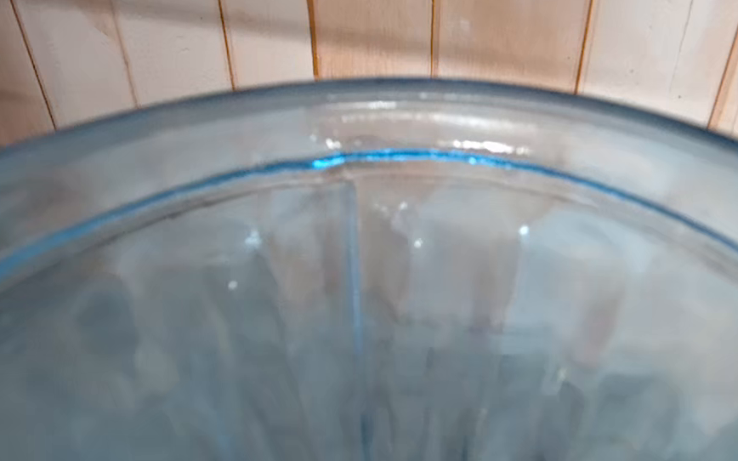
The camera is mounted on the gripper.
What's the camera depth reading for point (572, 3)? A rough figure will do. around 25 cm
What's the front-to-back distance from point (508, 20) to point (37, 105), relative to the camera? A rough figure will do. around 13 cm
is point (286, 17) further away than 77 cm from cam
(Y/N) N
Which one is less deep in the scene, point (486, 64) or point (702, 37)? point (702, 37)
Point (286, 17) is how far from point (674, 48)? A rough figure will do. around 19 cm
